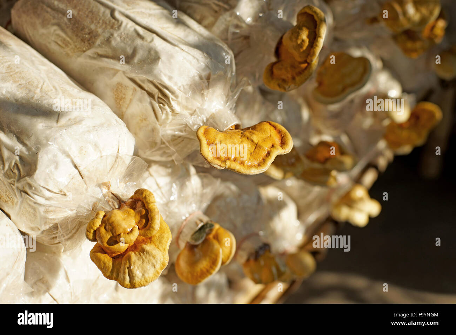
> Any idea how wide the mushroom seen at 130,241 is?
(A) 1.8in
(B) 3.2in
B
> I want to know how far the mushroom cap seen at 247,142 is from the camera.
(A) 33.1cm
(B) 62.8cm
B
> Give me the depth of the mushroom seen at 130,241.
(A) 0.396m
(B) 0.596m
B
